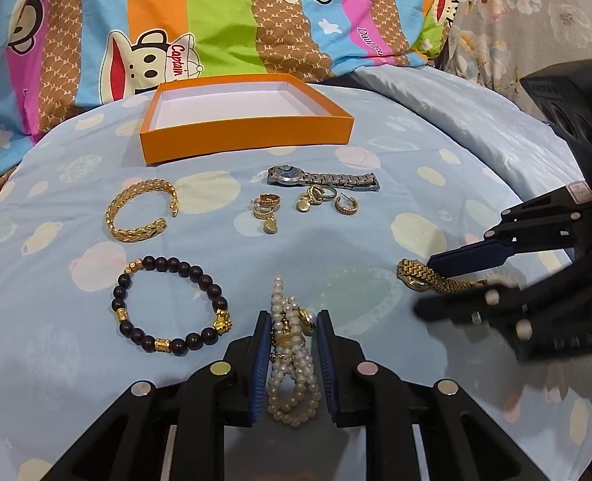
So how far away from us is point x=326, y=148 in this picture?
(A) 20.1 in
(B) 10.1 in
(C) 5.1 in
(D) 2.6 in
(B)

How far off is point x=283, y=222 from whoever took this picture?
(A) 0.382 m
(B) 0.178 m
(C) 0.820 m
(B)

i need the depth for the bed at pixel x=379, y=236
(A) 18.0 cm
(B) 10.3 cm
(A)

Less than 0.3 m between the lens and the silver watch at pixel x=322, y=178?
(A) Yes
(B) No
(A)

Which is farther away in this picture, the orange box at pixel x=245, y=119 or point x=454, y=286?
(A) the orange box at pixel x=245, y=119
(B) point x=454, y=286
(A)

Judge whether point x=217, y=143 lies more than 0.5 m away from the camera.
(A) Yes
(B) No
(B)

